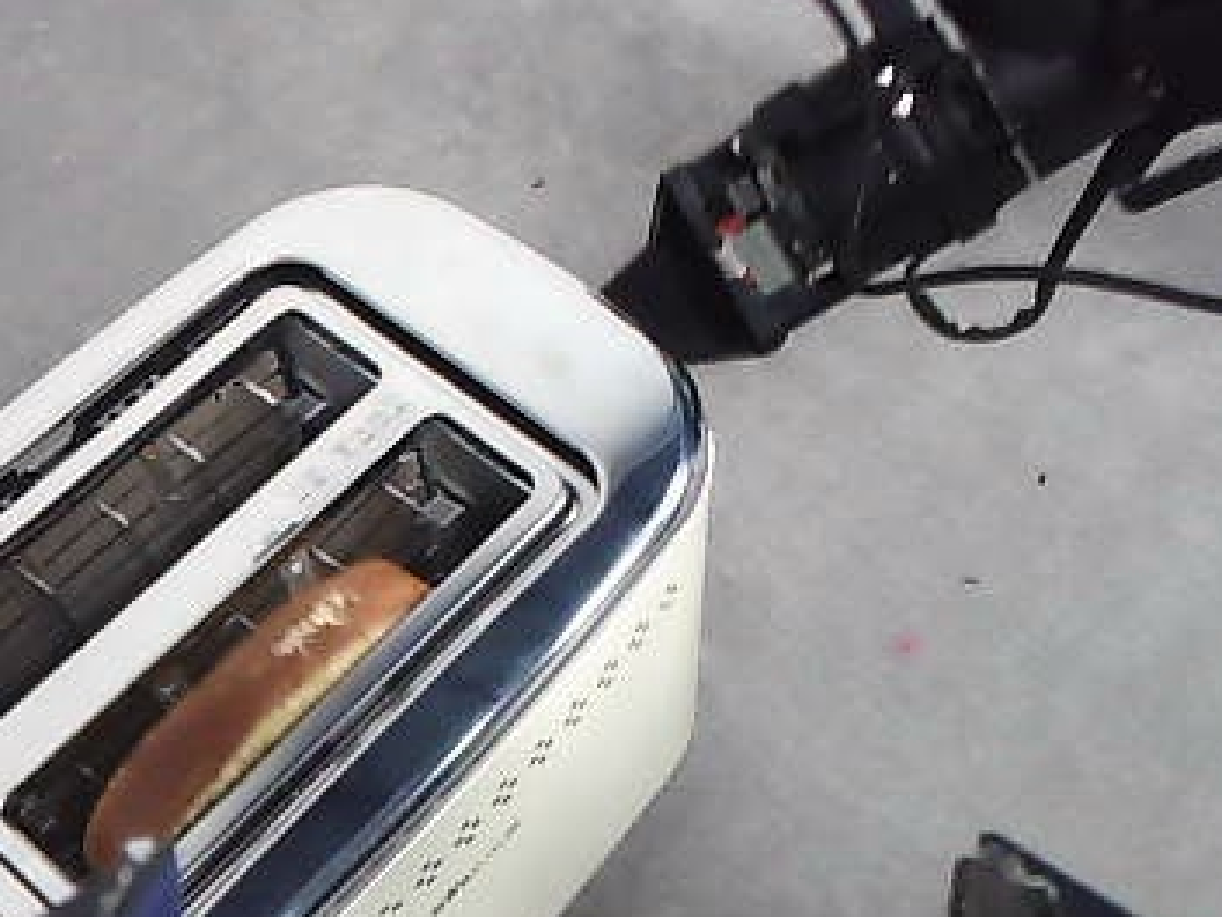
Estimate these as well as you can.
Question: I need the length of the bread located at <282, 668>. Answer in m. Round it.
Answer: It's about 0.10 metres long.

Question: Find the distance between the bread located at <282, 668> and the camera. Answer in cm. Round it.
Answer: Around 36 centimetres.

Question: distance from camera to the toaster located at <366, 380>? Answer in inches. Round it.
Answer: Maybe 16 inches.

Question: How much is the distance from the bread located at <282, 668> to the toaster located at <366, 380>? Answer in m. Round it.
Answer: My estimate is 0.09 metres.

